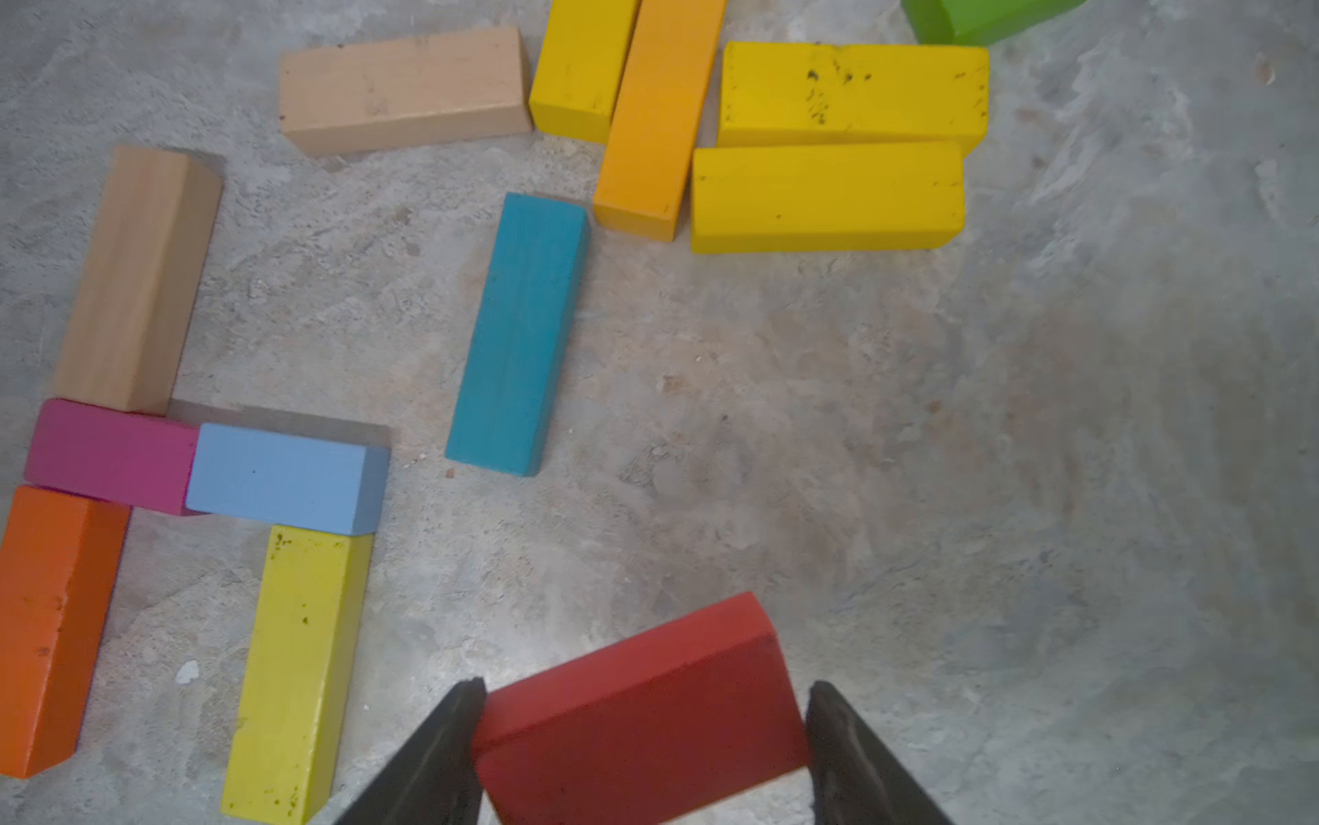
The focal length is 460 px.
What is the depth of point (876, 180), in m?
0.158
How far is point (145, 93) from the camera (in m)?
0.189
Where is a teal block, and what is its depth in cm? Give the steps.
Location: (517, 333)
Edge pixels: (490, 468), (552, 199)
Size in pixels = sqrt((552 - 490)^2 + (468 - 199)^2) = 276 px
Physical size ≈ 9.0 cm
Distance = focal length * physical size / size in pixels = 460 * 9.0 / 276 = 15.0 cm
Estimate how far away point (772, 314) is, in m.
0.170
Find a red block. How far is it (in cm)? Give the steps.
Location: (628, 664)
Edge pixels: (488, 792), (788, 675)
Size in pixels = sqrt((788 - 488)^2 + (792 - 675)^2) = 322 px
Physical size ≈ 5.7 cm
Distance = focal length * physical size / size in pixels = 460 * 5.7 / 322 = 8.1 cm
